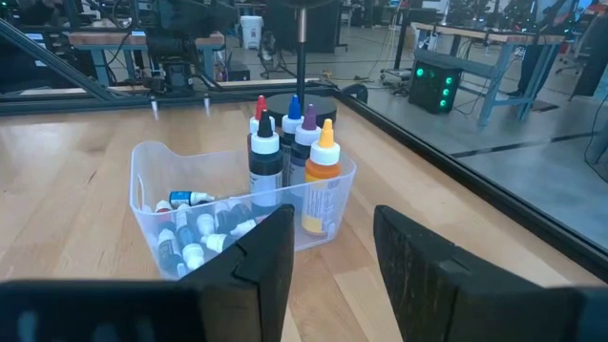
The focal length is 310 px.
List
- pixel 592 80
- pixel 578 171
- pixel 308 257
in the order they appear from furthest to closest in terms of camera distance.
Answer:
1. pixel 592 80
2. pixel 578 171
3. pixel 308 257

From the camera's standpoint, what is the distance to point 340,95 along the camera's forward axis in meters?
0.766

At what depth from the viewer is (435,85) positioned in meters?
3.489

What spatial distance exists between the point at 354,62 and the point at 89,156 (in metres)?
3.918

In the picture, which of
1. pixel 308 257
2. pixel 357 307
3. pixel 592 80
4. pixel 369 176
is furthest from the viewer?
pixel 592 80

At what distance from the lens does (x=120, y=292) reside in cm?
3.4

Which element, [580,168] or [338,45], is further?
[338,45]

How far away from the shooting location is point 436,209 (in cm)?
37.8

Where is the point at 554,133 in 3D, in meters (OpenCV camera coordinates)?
(2.502, -0.377, 3.066)

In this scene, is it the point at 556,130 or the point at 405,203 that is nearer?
the point at 405,203

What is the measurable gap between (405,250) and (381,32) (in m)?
4.357

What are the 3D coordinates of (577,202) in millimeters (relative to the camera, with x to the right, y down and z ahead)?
(1776, 201, 1986)

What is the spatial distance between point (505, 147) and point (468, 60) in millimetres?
1204

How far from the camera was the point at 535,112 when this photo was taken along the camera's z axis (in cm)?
360.1

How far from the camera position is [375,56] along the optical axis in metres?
4.023

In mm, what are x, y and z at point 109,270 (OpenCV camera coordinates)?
(-173, 89, 271)

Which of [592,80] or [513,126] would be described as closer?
[513,126]

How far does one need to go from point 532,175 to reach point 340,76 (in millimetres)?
2355

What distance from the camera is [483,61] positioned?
3.492 m

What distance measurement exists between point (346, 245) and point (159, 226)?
178mm

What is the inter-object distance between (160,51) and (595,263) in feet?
2.416

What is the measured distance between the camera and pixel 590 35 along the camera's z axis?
333.2cm

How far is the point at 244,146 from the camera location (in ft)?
1.670
